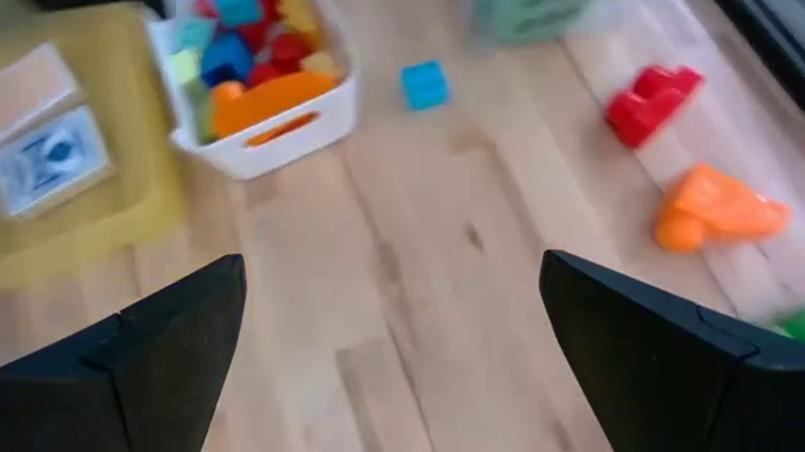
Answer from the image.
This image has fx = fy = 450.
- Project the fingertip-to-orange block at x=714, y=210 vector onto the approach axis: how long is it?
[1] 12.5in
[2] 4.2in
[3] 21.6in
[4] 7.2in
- [4] 7.2in
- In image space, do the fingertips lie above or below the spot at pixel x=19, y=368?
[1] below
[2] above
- [2] above
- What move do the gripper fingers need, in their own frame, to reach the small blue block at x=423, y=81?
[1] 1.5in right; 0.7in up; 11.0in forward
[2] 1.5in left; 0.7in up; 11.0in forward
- [1] 1.5in right; 0.7in up; 11.0in forward
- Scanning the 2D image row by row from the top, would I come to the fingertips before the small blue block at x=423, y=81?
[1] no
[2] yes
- [1] no
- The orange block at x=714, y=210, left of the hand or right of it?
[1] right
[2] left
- [1] right
